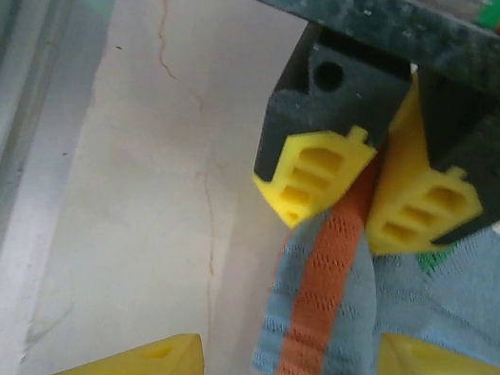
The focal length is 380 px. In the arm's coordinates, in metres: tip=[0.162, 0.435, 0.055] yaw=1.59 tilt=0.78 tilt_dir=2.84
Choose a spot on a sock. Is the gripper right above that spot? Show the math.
Sock: pixel (316, 335)
Spot straight below the gripper: (289, 353)
Offset right in the image ≈ 0.007 m
Offset up in the image ≈ 0.004 m
Image right, in the arm's axes = (cos(yaw), sin(yaw)) = (cos(1.59), sin(1.59)) = (-0.019, 1.000)
Image up, in the arm's axes = (-sin(yaw), cos(yaw)) = (-1.000, -0.019)
Move = offset right × image right + offset up × image up = 0.007 × (-0.019, 1.000) + 0.004 × (-1.000, -0.019) = (-0.004, 0.007) m
Target = tip + move = (0.162, 0.435) + (-0.004, 0.007) = (0.158, 0.442) m
Distance to move = √((-0.004)² + 0.007²) = 0.008 m
Lined up (within 0.02 m)? 0.008 < 0.02, so yes
